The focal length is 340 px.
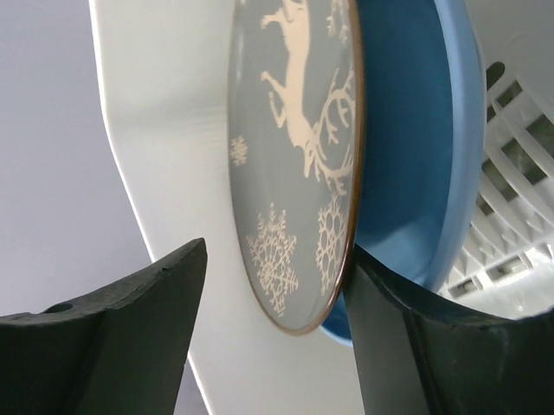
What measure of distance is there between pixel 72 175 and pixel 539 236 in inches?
21.55

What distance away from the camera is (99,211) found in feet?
1.961

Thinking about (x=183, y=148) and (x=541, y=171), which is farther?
(x=183, y=148)

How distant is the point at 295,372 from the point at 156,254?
0.448 ft

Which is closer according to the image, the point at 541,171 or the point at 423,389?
the point at 423,389

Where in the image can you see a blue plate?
(415,130)

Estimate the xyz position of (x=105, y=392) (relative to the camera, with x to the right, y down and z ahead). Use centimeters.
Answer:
(-3.7, 3.9, 7.0)

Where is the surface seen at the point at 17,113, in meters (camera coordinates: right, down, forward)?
(-0.294, -0.102, 0.371)

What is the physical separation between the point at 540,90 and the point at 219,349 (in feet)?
0.783

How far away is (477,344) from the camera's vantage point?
45 mm

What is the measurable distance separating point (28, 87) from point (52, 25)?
7.8cm

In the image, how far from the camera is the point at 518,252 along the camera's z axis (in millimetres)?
172

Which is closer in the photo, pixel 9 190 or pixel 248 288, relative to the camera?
pixel 248 288

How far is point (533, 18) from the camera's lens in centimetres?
14.6

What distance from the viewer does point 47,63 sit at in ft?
1.127

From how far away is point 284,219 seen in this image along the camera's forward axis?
0.625ft

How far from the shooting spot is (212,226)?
0.283m

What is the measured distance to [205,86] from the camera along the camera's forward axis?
311 millimetres
